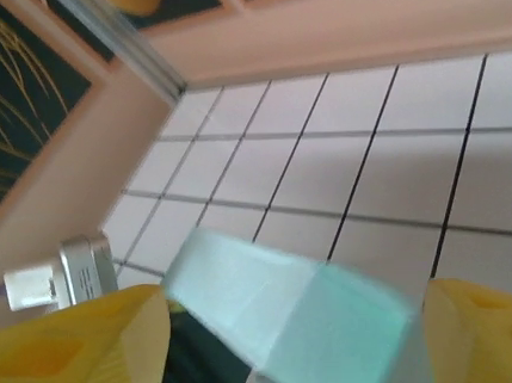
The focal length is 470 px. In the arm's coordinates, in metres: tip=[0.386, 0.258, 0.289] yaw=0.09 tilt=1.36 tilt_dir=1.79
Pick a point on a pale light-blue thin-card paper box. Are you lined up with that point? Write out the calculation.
Pale light-blue thin-card paper box: pixel (329, 341)
Where the gripper would land if lowered straight down: (382, 380)
Gap right in the image ≈ -0.016 m
Gap up in the image ≈ 0.015 m
Image right, in the arm's axes = (cos(yaw), sin(yaw)) = (cos(0.09), sin(0.09)) = (0.996, 0.090)
Image up, in the arm's axes = (-sin(yaw), cos(yaw)) = (-0.090, 0.996)
Move = gap right * image right + gap up * image up = -0.016 * (0.996, 0.090) + 0.015 * (-0.090, 0.996) = (-0.017, 0.013) m
New position = tip + move = (0.386, 0.258) + (-0.017, 0.013) = (0.369, 0.271) m
Length of the move = sqrt((-0.017)^2 + 0.013^2) = 0.021 m
Lined up (within 0.02 m)? 0.021 >= 0.02, so no
